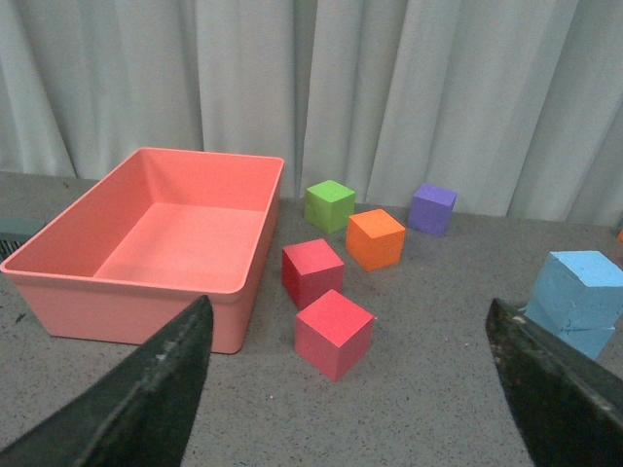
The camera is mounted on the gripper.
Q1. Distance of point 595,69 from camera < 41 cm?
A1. No.

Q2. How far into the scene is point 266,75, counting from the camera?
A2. 62.5 cm.

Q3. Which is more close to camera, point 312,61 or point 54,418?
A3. Point 54,418.

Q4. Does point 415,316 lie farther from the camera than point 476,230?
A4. No.

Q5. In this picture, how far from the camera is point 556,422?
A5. 7.6 cm.

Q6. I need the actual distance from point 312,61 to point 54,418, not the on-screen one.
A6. 61.5 cm.

